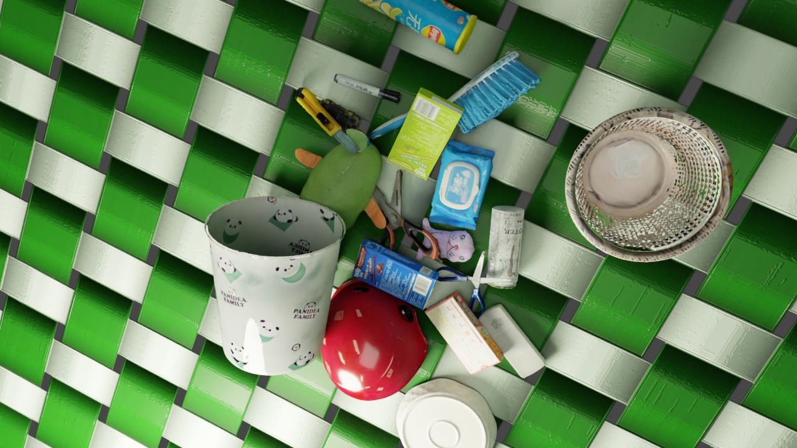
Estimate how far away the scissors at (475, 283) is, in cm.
106.5
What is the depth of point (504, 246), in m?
1.02
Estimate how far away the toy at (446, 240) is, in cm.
108.0
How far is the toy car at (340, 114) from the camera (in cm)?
108.1
